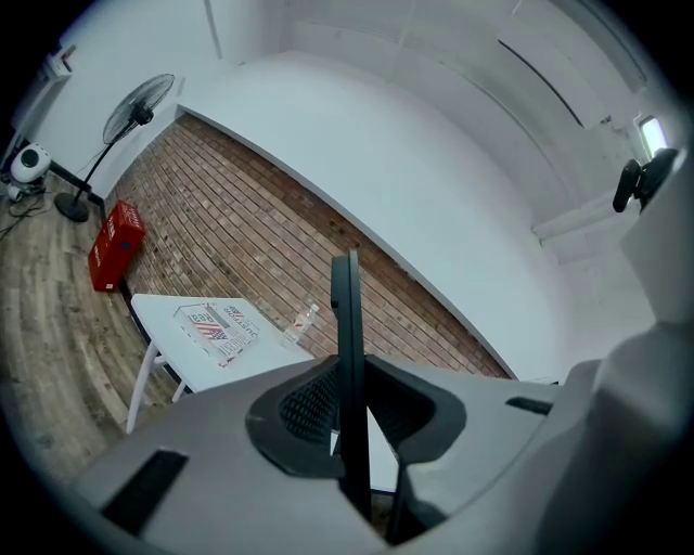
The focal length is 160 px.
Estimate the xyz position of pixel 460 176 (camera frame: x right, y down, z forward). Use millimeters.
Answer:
(822, -738, 948)

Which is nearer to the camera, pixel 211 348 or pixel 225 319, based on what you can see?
pixel 211 348

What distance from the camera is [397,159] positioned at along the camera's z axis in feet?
2.910

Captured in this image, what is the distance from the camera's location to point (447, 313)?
0.954 metres

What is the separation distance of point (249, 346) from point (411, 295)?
2.780ft

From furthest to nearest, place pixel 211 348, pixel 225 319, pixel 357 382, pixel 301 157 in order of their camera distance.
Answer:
1. pixel 301 157
2. pixel 225 319
3. pixel 211 348
4. pixel 357 382

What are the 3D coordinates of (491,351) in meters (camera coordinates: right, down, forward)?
(1.020, 0.532, 0.880)

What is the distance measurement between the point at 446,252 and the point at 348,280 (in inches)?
36.35

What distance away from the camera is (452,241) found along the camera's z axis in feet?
2.819

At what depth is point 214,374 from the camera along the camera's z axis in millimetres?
258

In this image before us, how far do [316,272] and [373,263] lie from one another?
32.6 centimetres

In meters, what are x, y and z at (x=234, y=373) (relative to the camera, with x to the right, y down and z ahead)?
(-0.267, 0.229, 0.310)

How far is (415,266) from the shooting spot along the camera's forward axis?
0.807 m

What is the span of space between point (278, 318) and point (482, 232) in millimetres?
1367

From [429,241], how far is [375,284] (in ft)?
1.270

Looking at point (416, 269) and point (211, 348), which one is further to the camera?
point (416, 269)

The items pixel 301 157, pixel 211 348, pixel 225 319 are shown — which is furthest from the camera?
pixel 301 157

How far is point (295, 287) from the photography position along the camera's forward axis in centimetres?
83.9

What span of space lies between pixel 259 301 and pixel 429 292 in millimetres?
948

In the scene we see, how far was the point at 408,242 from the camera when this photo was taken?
816 mm

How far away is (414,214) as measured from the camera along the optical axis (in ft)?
2.769

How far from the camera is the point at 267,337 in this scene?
614 millimetres
